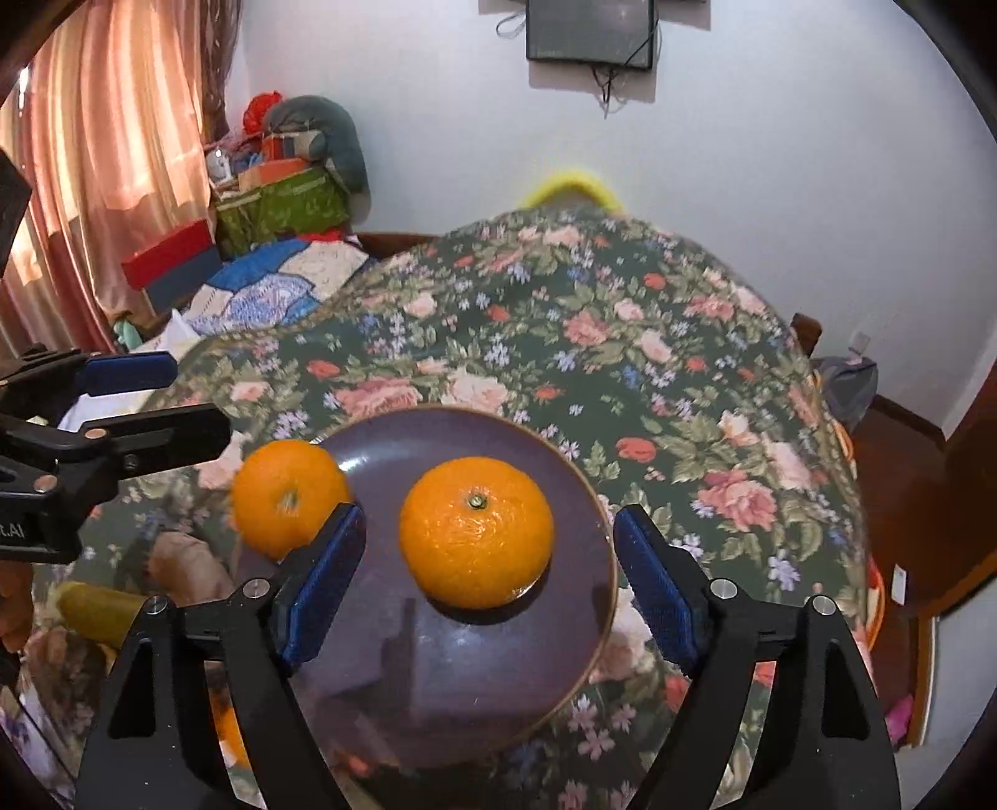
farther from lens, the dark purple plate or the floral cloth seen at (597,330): the floral cloth
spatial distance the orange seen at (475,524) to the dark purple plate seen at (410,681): 8.3 centimetres
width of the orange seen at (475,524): 6.2 centimetres
